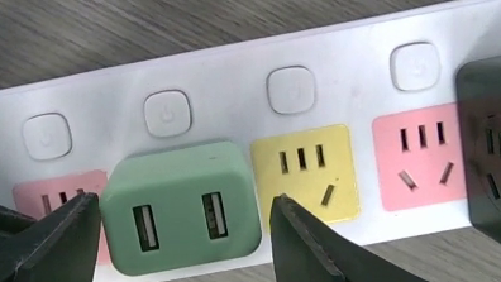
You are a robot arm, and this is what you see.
Operator: Robot, how far are your fingertips from the white power strip?
Robot: I estimate 74 millimetres.
Operator: So is the socket at x=419, y=146 left of the fingers, or right of them?
Robot: That's right.
